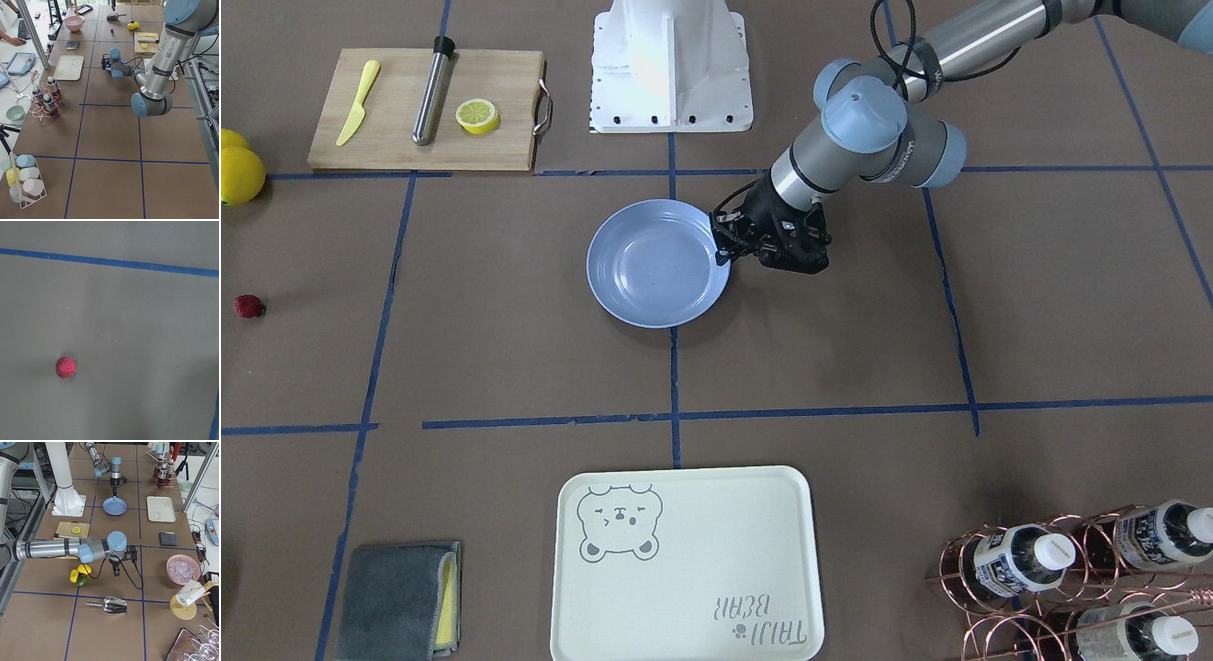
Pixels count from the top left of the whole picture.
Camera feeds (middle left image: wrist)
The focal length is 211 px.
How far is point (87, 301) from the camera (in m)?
0.329
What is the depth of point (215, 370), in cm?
29.2
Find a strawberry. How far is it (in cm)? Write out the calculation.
Position in the image: (66, 367)
Opposite edges: (55, 367), (76, 367)
Apparent size = 76 - 55 = 21 px
Actual size ≈ 3.0 cm
Depth = focal length × actual size / apparent size = 211 × 3.0 / 21 = 30.1 cm
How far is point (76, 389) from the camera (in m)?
0.331
